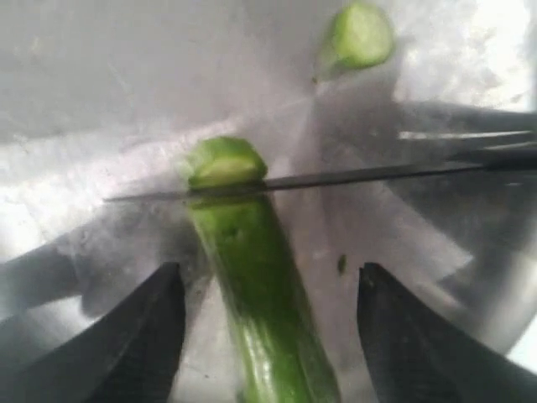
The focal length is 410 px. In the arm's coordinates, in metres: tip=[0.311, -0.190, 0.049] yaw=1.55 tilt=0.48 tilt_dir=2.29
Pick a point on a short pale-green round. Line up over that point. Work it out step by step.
Short pale-green round: pixel (222, 161)
Going straight down, the gripper lands at: (268, 289)
Offset right in the image ≈ -0.010 m
Offset up in the image ≈ 0.038 m
Image right, in the arm's axes = (cos(yaw), sin(yaw)) = (cos(1.55), sin(1.55)) = (0.021, 1.000)
Image up, in the arm's axes = (-sin(yaw), cos(yaw)) = (-1.000, 0.021)
Move = offset right × image right + offset up × image up = -0.010 × (0.021, 1.000) + 0.038 × (-1.000, 0.021) = (-0.038, -0.009) m
New position = tip + move = (0.311, -0.190) + (-0.038, -0.009) = (0.273, -0.199) m
Length of the move = √((-0.038)² + (-0.009)²) = 0.039 m
Already lined up (within 0.02 m)? 0.039 ≥ 0.02, so no
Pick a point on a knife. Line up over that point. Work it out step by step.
Knife: pixel (335, 179)
Going straight down, the gripper lands at: (268, 289)
Offset right in the image ≈ 0.035 m
Offset up in the image ≈ 0.032 m
Image right, in the arm's axes = (cos(yaw), sin(yaw)) = (cos(1.55), sin(1.55)) = (0.021, 1.000)
Image up, in the arm's axes = (-sin(yaw), cos(yaw)) = (-1.000, 0.021)
Move = offset right × image right + offset up × image up = 0.035 × (0.021, 1.000) + 0.032 × (-1.000, 0.021) = (-0.031, 0.036) m
New position = tip + move = (0.311, -0.190) + (-0.031, 0.036) = (0.280, -0.154) m
Length of the move = √((-0.031)² + 0.036²) = 0.048 m
Already lined up (within 0.02 m)? 0.048 ≥ 0.02, so no
